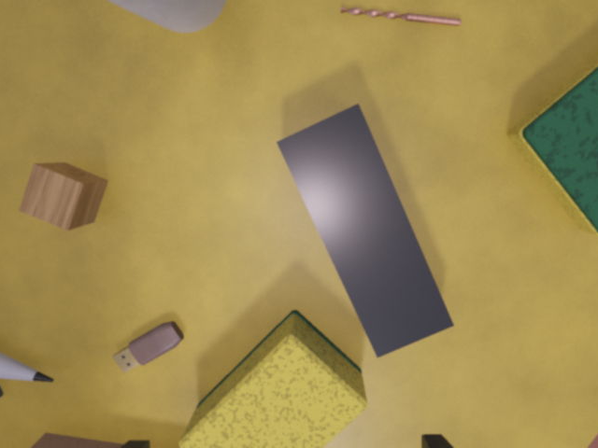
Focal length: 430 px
Tell me the distance between the camera and the sponge seen at [281, 394]. [centimetres] Roughly is fine. Say it as you would aloud. -> twenty-one centimetres
Tell me the distance between the camera and the cube seen at [63, 195]. [centimetres] Roughly is fine. Say it as you would aloud. -> twenty-two centimetres
Tell me the distance between the camera and the block seen at [365, 231]. [centimetres] Roughly is fine. Say it as you would aloud. -> twenty-one centimetres
Tell me the distance between the camera and the plug seen at [149, 346]. [centimetres] Roughly is fine. Say it as you would aloud. -> twenty-five centimetres
Tell me the distance between the camera and the spot at [269, 246]. [centimetres] Roughly is fine. Say it as you would aloud. -> twenty-four centimetres
Tell me the distance between the camera and the spot at [503, 27]. [centimetres] Roughly is fine. Say it as you would aloud. -> twenty-one centimetres
Need depth of the spot at [530, 255] from the camera. [centimetres] Roughly is fine. Say it as you would aloud. -> twenty-three centimetres
how far away is the spot at [346, 41] from the camera in this shot
[centimetres] Roughly is fine. Say it as you would aloud. -> twenty-two centimetres
